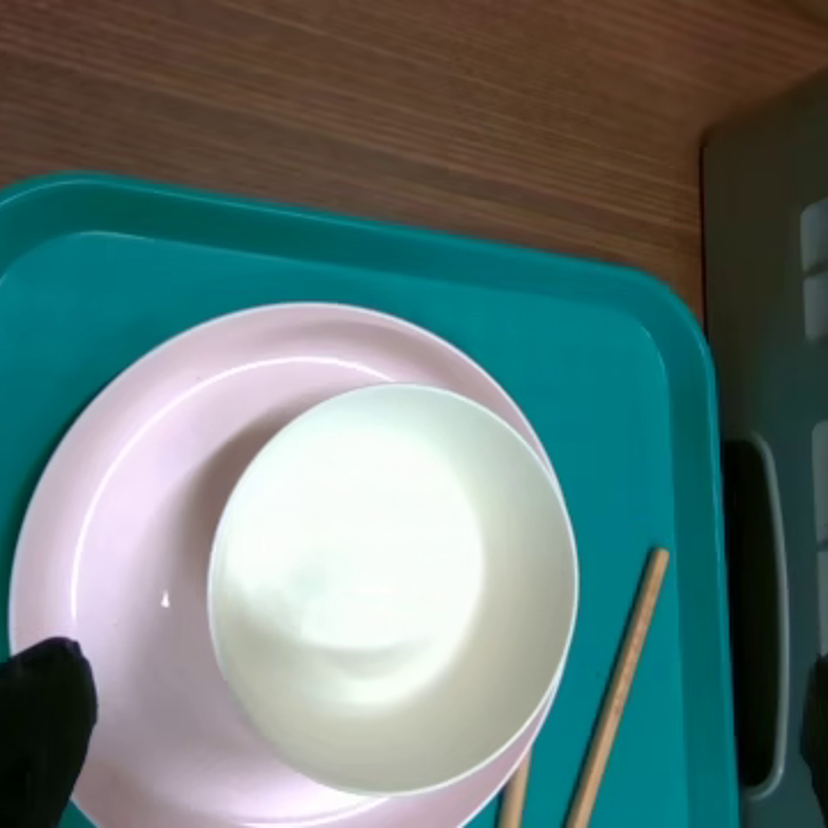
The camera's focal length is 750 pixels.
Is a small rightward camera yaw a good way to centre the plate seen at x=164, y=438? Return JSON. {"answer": "no"}
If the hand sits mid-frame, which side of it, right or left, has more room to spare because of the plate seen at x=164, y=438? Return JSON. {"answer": "right"}
